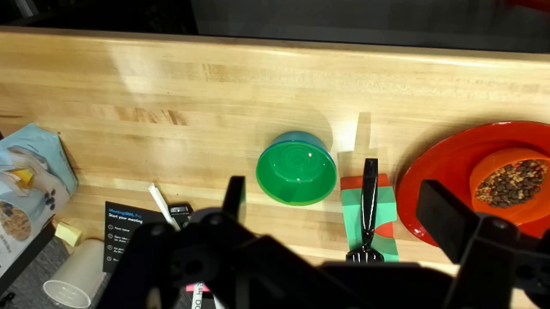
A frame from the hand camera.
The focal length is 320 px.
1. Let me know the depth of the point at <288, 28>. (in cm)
137.6 cm
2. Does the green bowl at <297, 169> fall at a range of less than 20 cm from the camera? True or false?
false
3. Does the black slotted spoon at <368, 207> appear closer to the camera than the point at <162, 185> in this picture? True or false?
true
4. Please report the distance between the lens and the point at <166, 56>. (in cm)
44.0 cm
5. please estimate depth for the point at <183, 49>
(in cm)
43.1 cm
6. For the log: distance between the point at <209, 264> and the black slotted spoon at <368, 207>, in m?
0.366 m
